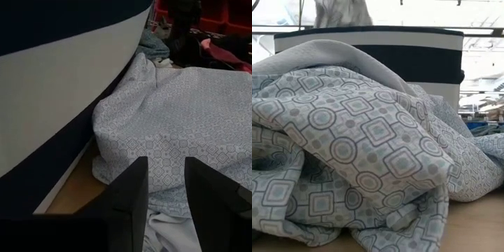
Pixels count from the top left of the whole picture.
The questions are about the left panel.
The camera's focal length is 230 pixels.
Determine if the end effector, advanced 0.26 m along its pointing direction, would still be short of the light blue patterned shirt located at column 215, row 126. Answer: No
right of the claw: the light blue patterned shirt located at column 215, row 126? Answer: Yes
